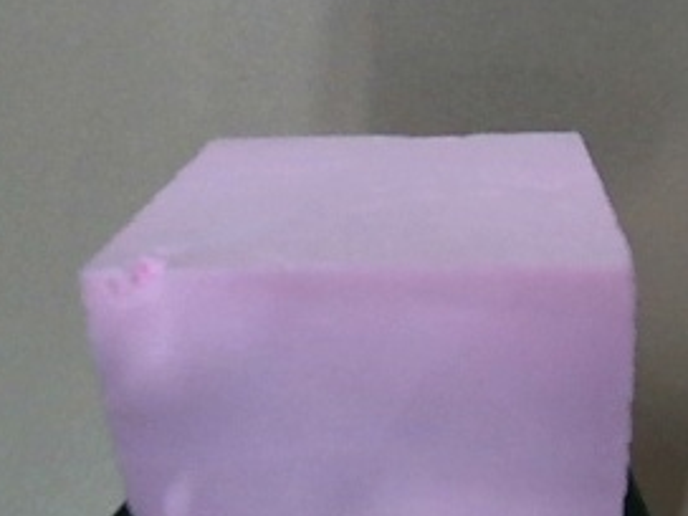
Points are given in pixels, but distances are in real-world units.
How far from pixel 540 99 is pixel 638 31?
2.8cm

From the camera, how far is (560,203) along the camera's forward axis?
0.128 m

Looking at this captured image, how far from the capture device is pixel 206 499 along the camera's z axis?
0.124 m

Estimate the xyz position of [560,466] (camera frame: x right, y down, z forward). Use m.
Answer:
(0.026, 0.024, 0.116)

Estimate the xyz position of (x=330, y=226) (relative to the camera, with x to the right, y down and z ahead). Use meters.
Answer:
(-0.001, -0.004, 0.122)

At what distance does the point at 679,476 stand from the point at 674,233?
59 mm

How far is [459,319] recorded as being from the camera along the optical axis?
110 mm

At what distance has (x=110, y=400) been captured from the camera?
120mm

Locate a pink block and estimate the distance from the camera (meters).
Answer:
(378, 438), 0.117 meters

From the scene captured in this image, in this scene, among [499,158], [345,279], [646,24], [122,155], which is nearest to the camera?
[345,279]

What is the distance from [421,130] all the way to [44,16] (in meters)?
0.092

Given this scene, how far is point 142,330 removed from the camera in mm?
115

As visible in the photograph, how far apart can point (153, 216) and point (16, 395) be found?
0.140 m

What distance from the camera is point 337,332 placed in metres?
0.112

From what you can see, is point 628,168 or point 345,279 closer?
point 345,279

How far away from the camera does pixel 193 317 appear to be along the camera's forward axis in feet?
0.374

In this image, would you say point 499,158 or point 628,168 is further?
point 628,168

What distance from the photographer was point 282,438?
11.9 centimetres
